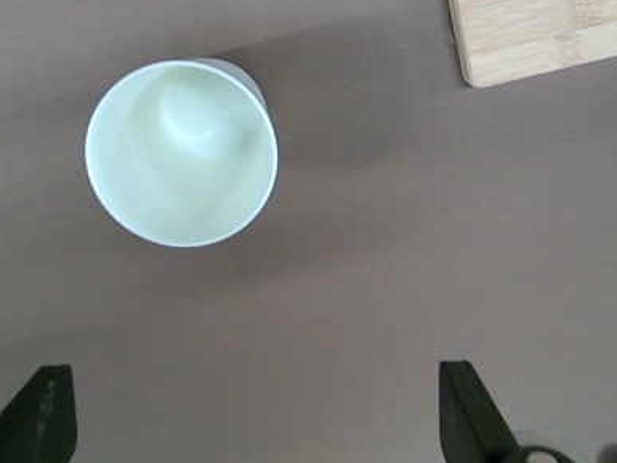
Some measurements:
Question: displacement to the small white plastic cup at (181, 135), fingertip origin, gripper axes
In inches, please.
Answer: 1.9 inches left, 1.8 inches up, 6.5 inches forward

